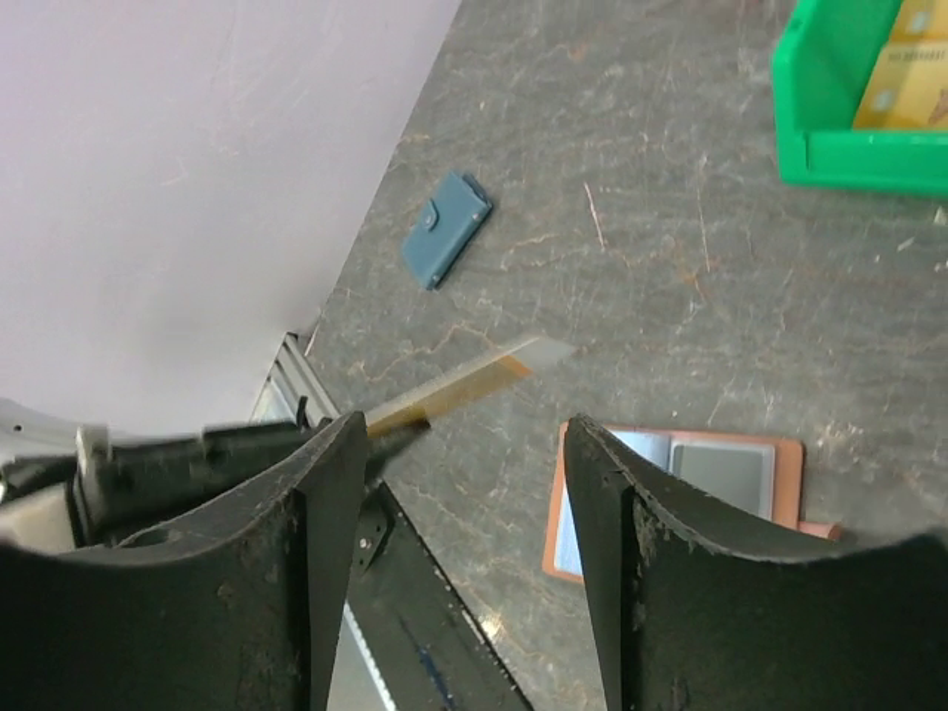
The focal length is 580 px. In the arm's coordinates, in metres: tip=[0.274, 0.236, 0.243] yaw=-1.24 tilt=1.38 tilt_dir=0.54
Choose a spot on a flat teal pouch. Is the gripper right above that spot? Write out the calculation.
Flat teal pouch: pixel (446, 230)
Where the gripper would land: (792, 509)
Error right in the picture ≈ -0.254 m
Error up in the picture ≈ 0.295 m
Picture right, in the arm's axes = (cos(yaw), sin(yaw)) = (cos(-1.24), sin(-1.24)) = (0.325, -0.946)
Picture up, in the arm's axes = (-sin(yaw), cos(yaw)) = (0.946, 0.325)
Move = error right × picture right + error up × picture up = -0.254 × (0.325, -0.946) + 0.295 × (0.946, 0.325) = (0.197, 0.336) m
Target = tip + move = (0.274, 0.236) + (0.197, 0.336) = (0.471, 0.572) m
Length of the move = √(0.197² + 0.336²) = 0.389 m
Lined up (within 0.02 m)? 0.389 ≥ 0.02, so no
